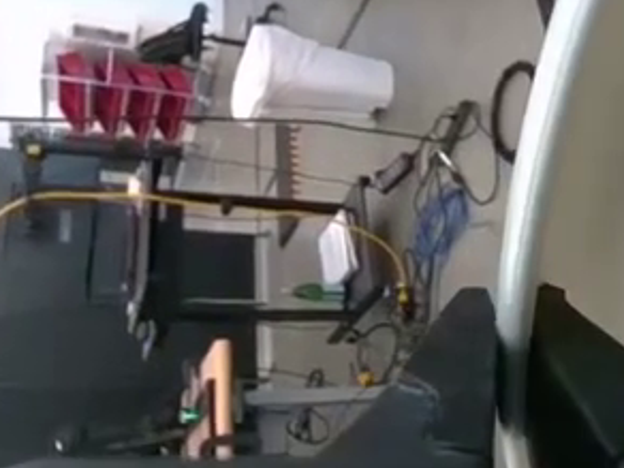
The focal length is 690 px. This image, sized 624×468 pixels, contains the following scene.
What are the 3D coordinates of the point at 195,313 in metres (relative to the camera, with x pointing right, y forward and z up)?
(-0.423, 2.779, -0.296)

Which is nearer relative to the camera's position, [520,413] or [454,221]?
[520,413]

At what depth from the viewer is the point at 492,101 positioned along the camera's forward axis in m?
2.278

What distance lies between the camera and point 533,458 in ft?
0.293

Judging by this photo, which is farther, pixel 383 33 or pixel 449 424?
pixel 383 33

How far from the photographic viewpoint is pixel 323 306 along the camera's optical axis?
2992 millimetres

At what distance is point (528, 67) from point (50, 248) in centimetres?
171.9

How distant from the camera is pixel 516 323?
86mm

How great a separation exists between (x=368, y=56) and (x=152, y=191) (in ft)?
4.391

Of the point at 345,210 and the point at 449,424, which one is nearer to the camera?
the point at 449,424

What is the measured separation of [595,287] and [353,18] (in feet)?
11.966

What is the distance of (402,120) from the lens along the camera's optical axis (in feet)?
9.725

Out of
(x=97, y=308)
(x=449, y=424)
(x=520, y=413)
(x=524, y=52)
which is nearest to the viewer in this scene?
(x=449, y=424)

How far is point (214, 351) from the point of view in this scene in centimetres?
227.0

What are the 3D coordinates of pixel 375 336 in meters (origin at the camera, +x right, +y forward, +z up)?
(0.276, 2.986, -0.436)

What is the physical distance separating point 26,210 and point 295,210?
1.023 meters

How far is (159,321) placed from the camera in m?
2.716

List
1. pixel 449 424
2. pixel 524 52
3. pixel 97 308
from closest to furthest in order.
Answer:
pixel 449 424 → pixel 524 52 → pixel 97 308

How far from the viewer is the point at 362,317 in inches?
115.73

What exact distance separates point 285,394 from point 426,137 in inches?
43.66

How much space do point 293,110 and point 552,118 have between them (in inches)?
120.80

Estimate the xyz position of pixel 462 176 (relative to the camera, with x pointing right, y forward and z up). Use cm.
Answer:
(54.4, 245.2, 20.8)

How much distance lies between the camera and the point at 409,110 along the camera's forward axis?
9.587ft
